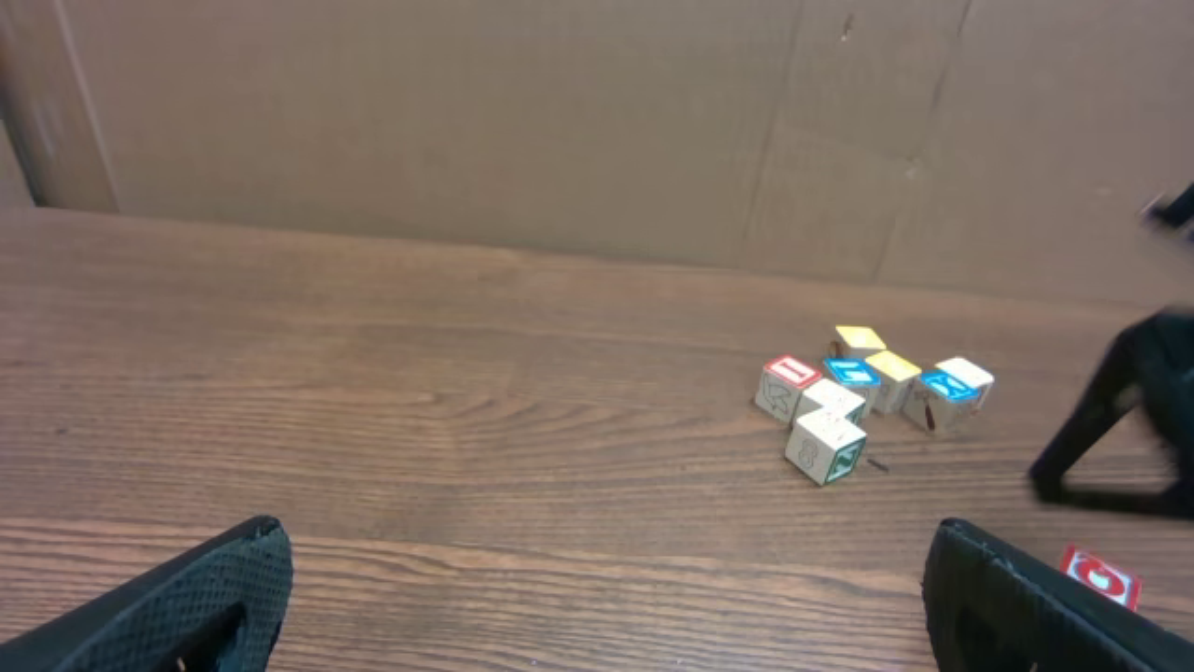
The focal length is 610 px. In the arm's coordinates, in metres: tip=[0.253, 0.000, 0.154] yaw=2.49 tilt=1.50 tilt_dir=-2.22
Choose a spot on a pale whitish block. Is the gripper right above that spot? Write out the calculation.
Pale whitish block: pixel (827, 439)
Going straight down, the gripper lands: below the picture
Gap right in the picture ~ 0.146 m
Gap up in the picture ~ 0.208 m
Picture right, in the arm's axes = (cos(yaw), sin(yaw)) = (cos(2.49), sin(2.49)) = (-0.795, 0.606)
Picture up, in the arm's axes = (-sin(yaw), cos(yaw)) = (-0.606, -0.795)
Move = gap right * picture right + gap up * picture up = 0.146 * (-0.795, 0.606) + 0.208 * (-0.606, -0.795) = (-0.242, -0.077) m
New position = tip + move = (0.253, 0.000) + (-0.242, -0.077) = (0.011, -0.077) m
Distance to move = sqrt((-0.242)**2 + (-0.077)**2) = 0.254 m
Lined up (within 0.02 m)? 0.254 >= 0.02, so no
